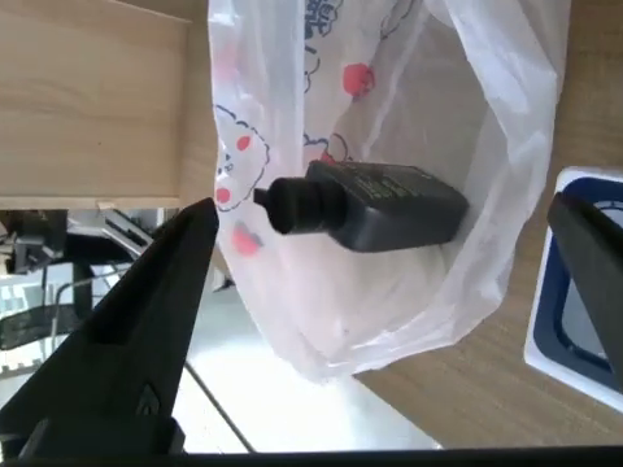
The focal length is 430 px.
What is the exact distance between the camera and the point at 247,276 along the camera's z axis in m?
0.327

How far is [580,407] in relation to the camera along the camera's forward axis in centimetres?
22.5

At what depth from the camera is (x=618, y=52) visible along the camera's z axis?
20.6 centimetres

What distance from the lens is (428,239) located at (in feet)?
0.877

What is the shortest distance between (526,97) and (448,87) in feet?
0.305

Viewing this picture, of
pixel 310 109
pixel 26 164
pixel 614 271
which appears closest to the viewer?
pixel 614 271

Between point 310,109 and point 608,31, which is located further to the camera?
point 310,109

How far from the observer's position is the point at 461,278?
8.40 inches

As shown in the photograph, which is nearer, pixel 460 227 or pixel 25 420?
pixel 25 420

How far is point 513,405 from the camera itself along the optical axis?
0.844 ft

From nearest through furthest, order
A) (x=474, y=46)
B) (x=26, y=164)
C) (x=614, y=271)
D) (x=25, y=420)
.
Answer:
1. (x=25, y=420)
2. (x=614, y=271)
3. (x=474, y=46)
4. (x=26, y=164)

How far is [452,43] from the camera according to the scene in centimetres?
27.2

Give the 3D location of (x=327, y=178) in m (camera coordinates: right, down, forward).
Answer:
(0.010, -0.032, 0.243)

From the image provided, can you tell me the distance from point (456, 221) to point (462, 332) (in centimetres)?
7.6

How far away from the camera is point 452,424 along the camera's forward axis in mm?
294

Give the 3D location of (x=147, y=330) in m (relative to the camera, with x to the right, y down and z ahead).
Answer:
(-0.031, 0.018, 0.083)

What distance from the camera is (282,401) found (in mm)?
1894

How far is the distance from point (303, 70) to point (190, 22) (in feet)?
1.368

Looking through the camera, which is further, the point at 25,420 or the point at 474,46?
the point at 474,46

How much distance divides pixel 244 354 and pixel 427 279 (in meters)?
1.987

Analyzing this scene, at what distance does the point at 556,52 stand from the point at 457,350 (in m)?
0.197

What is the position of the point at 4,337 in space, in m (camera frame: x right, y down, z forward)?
(-1.922, 0.659, 2.814)

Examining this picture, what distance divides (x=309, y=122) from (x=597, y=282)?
0.287m
